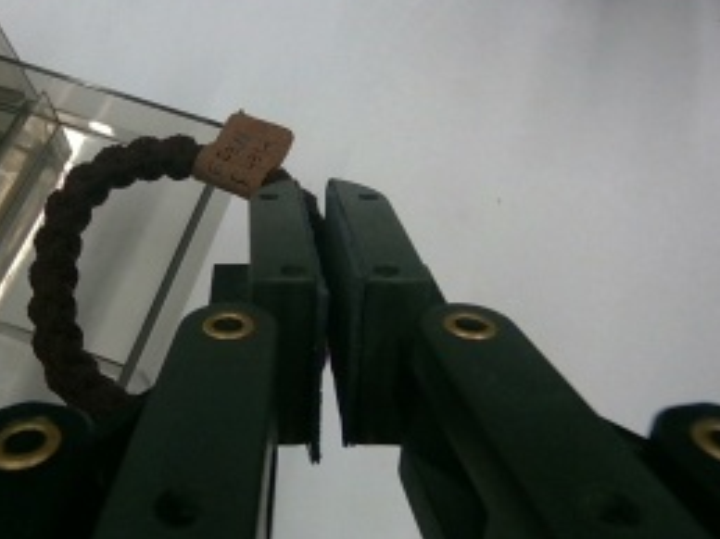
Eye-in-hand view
**Question:** If you measured straight from pixel (84, 262) to the tan tag @ (243, 151) with a ruler, what would you get? No need to be exact.
**Answer:** 14 cm

**Question:** If you measured straight from pixel (348, 287) to pixel (321, 176) with a ruler, what would you get? No need to be exact.
**Answer:** 15 cm

**Question:** If you measured straight from pixel (487, 370) to pixel (129, 15) with a ruler, what would you get? No need to be exact.
**Answer:** 26 cm

**Question:** If you measured straight from pixel (254, 59) to pixel (426, 295) with a ruler, what would you get? No need to be exact.
**Answer:** 20 cm

**Question:** What's the depth of pixel (321, 176) in this frame? No need to be exact.
**Answer:** 23 cm

**Question:** Depth to the tan tag @ (243, 151), please. No need to be exact.
**Answer:** 10 cm

**Question:** For this image, determine the depth of pixel (84, 262). No need to be exact.
**Answer:** 21 cm

**Question:** How far does the camera sit from pixel (426, 295)? No need to be exact.
**Answer:** 8 cm

